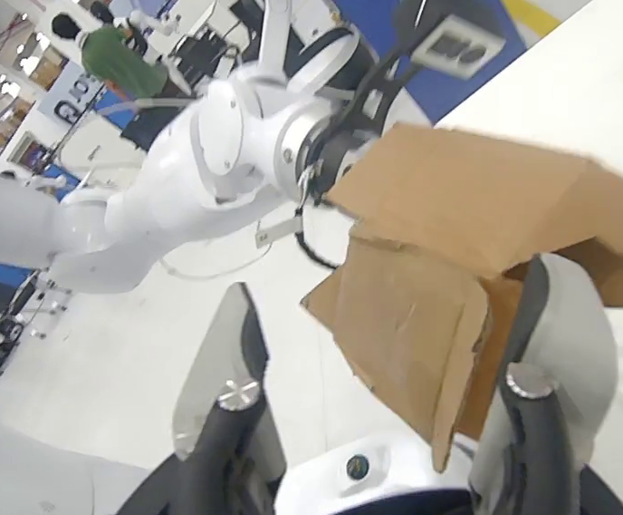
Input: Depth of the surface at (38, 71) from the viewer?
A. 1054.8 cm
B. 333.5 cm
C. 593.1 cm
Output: C.
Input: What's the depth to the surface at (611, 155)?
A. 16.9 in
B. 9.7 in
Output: A.
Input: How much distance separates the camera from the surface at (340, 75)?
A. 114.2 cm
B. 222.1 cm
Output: B.
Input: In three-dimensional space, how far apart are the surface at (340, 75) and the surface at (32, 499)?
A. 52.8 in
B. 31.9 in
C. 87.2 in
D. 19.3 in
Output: C.
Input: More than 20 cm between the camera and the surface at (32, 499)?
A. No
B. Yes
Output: B.
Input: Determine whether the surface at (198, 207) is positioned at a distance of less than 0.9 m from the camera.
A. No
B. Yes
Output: B.
